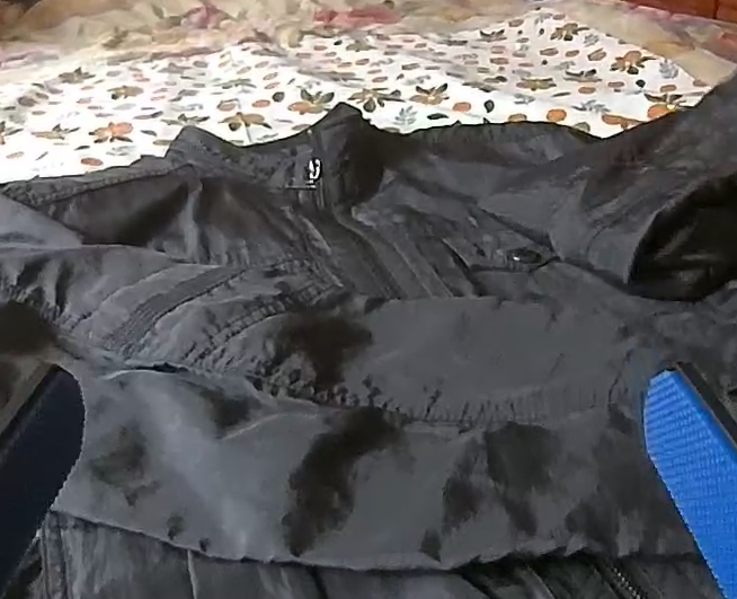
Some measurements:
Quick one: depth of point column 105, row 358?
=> 31.8 cm.
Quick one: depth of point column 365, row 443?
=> 26.2 cm.
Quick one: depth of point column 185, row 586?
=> 21.4 cm.
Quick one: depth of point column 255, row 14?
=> 128.8 cm.
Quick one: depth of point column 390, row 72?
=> 84.4 cm.
